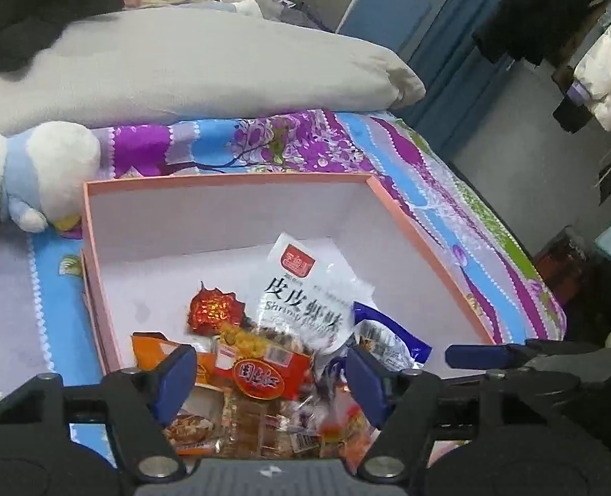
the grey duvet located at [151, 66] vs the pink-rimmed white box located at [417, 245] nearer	The pink-rimmed white box
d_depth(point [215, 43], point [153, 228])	0.324 metres
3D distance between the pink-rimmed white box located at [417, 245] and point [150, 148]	0.352 metres
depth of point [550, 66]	1.591 metres
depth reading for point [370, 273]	0.492 metres
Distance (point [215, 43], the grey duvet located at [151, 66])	0.189 metres
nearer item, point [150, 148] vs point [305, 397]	Point [305, 397]
